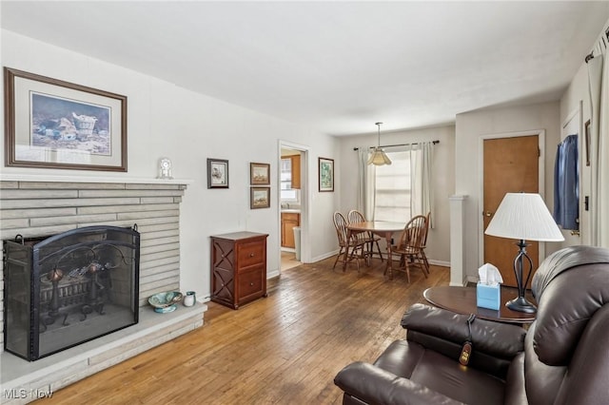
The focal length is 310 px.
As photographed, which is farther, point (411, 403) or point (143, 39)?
point (143, 39)

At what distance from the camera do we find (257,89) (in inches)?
134

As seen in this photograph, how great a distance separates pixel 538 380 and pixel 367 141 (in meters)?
5.37

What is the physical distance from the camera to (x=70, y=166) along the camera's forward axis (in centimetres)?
250

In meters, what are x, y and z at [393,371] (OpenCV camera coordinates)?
(0.43, 0.82, 1.51)

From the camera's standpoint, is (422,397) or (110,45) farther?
(110,45)

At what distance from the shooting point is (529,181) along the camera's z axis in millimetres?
4113

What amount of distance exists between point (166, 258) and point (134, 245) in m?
0.49

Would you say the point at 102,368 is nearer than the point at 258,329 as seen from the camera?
Yes

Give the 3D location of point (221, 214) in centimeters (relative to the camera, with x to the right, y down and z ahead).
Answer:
(-102, 15, 384)

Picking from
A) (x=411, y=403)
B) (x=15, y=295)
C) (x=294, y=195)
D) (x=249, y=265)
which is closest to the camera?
(x=411, y=403)

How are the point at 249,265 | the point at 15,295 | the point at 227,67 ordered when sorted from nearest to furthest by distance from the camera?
the point at 15,295 → the point at 227,67 → the point at 249,265

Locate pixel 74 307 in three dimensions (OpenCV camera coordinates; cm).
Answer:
(-176, 81, 240)

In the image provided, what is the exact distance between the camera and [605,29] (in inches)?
82.2

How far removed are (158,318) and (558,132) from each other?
499 cm

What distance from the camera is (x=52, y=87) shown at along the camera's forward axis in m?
2.39

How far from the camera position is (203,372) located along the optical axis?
2.26m

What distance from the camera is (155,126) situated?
3.11m

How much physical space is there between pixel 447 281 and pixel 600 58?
10.6 feet

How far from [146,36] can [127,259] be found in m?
1.78

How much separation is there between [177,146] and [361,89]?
81.3 inches

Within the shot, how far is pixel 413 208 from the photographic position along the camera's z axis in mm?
5598

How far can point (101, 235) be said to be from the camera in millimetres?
2561
